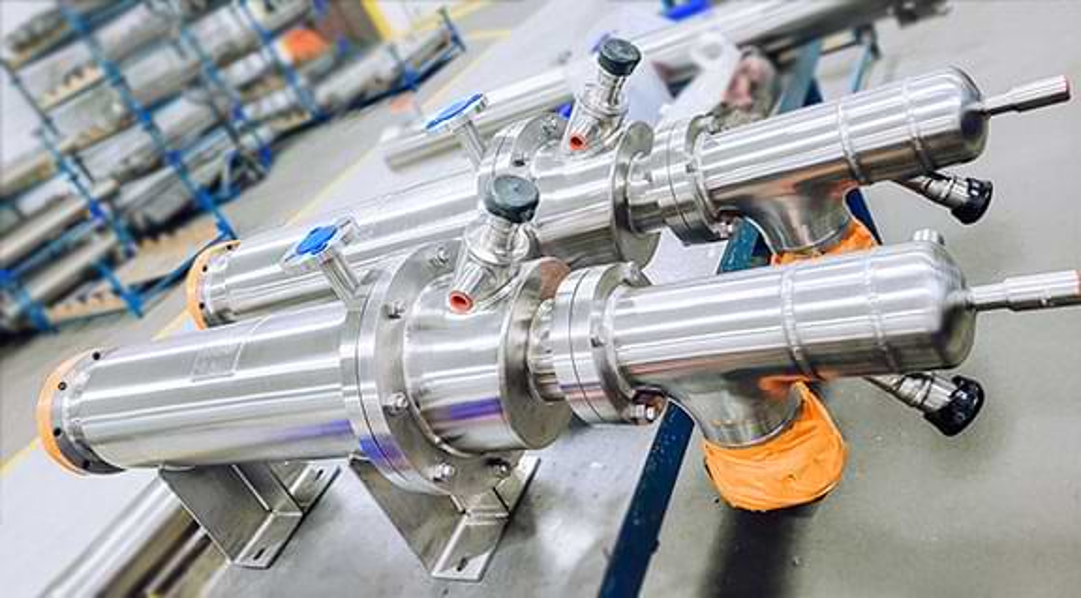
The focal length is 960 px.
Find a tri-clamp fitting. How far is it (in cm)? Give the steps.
Location: (494, 242)
Endpoints: (460, 312), (524, 179)
Apparent span = √((524 − 460)² + (312 − 179)²) = 148 px
Real span ≈ 12.7 cm
Depth = focal length × real span / apparent span = 960 × 12.7 / 148 = 82.4 cm
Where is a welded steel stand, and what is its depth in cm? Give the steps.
Location: (449, 520)
Endpoints: (380, 507), (507, 523)
Apparent span = √((507 − 380)² + (523 − 507)²) = 128 px
Real span ≈ 12.6 cm
Depth = focal length × real span / apparent span = 960 × 12.6 / 128 = 94.5 cm
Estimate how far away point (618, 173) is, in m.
1.04
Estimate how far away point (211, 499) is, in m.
1.05
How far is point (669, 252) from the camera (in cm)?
122.8
